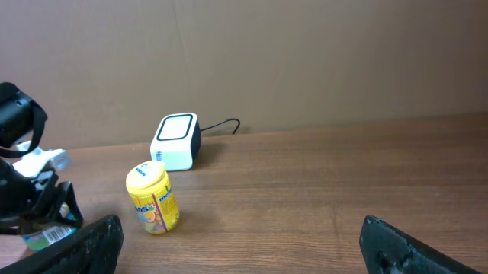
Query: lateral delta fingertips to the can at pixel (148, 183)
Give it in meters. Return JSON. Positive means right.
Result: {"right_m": -0.125}
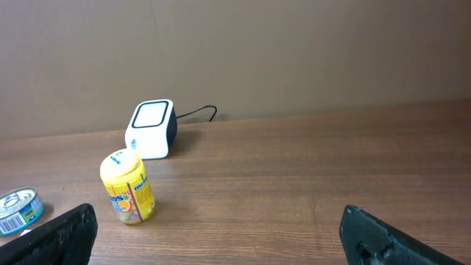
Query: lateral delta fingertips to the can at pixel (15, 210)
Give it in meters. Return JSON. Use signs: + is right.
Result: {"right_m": -0.306}
